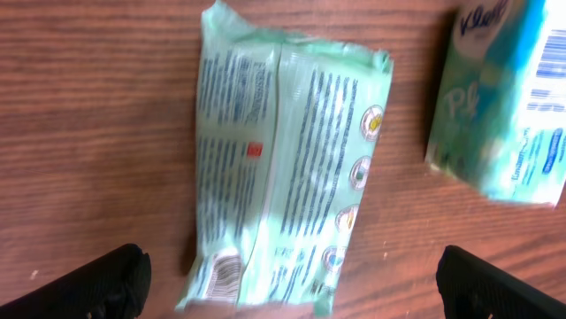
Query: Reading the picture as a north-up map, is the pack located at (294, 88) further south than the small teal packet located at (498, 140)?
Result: no
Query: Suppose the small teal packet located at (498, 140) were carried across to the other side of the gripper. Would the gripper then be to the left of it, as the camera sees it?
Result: no
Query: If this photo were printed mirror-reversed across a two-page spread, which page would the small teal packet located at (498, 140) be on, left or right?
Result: left
